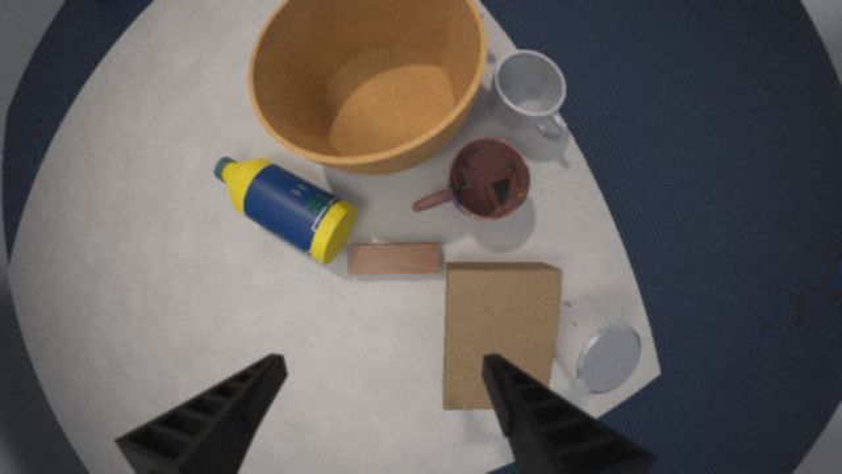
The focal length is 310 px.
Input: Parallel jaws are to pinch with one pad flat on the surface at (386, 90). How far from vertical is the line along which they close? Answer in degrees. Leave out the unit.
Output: 0
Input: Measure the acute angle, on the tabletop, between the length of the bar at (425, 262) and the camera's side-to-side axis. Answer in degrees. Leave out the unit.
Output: 2
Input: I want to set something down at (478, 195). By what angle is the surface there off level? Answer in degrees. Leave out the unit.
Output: 0
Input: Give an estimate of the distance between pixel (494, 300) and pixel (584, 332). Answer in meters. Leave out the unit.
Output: 0.09
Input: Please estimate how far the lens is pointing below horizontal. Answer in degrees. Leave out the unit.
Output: 86
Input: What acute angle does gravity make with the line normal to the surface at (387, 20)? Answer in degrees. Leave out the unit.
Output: 81
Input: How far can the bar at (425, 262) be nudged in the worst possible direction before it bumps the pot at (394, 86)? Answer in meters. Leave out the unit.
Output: 0.07
